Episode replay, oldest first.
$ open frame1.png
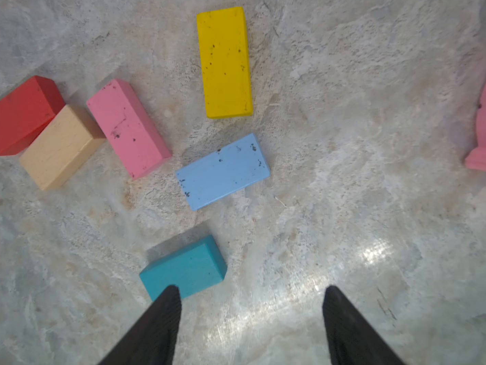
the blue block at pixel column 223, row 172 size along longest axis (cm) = 6.1
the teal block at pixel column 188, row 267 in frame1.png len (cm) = 6.2
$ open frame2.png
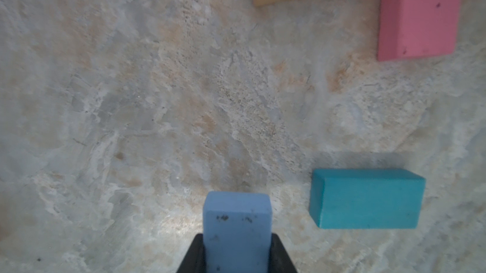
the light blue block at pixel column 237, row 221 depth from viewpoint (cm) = 7.9
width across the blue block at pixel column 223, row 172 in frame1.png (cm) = 2.9
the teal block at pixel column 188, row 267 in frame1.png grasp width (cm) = 3.2
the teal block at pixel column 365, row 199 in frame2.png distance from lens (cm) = 11.2
